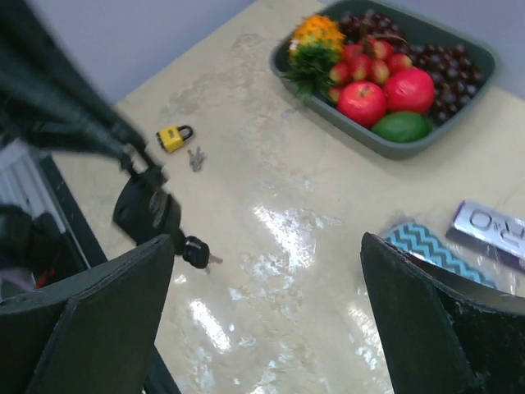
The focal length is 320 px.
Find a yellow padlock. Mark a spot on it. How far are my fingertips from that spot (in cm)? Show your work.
Where the fingertips would meet: pixel (265, 241), depth ≈ 14.9 cm
Yellow padlock: pixel (172, 137), depth ≈ 62.5 cm
Forward = object depth - fingertip depth = 62.5 - 14.9 = 47.6 cm
Right of the fingertips ≈ -18.5 cm
Down from the fingertips ≈ -14.3 cm
Total distance = √(forward² + right² + down²) = √(47.6² + (-18.5)² + (-14.3)²) = 53.0 cm
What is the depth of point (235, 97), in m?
0.67
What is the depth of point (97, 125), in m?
0.21
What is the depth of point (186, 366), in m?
0.46
